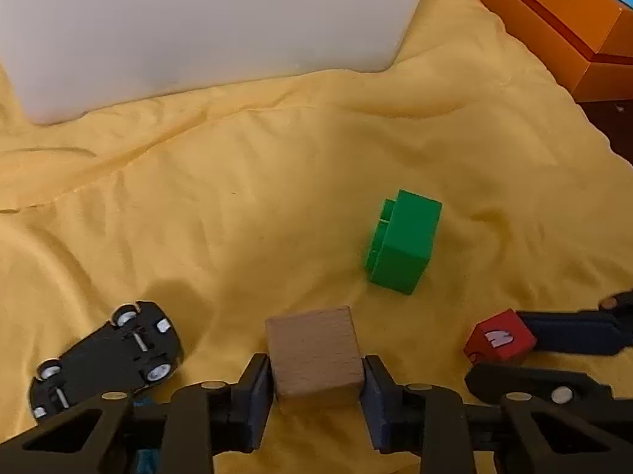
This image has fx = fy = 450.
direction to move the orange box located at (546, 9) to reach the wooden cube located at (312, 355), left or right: left
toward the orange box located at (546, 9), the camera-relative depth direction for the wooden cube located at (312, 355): farther
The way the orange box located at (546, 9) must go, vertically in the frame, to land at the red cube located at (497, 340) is down.
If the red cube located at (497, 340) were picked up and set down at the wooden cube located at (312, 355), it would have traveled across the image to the left.
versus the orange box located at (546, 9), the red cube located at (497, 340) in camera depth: closer
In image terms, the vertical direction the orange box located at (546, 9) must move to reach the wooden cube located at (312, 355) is down.
